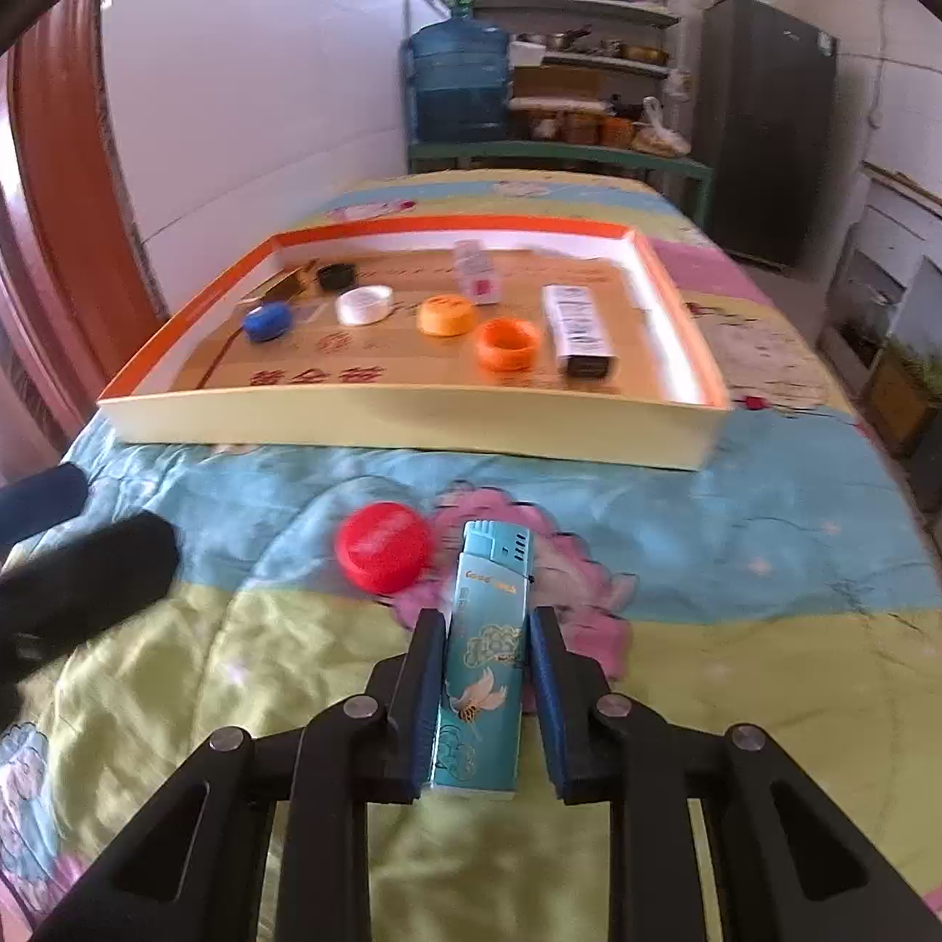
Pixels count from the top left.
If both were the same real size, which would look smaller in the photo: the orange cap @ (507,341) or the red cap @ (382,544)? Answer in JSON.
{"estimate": "the orange cap"}
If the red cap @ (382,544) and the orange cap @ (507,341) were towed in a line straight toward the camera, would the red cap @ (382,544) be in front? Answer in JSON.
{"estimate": "yes"}
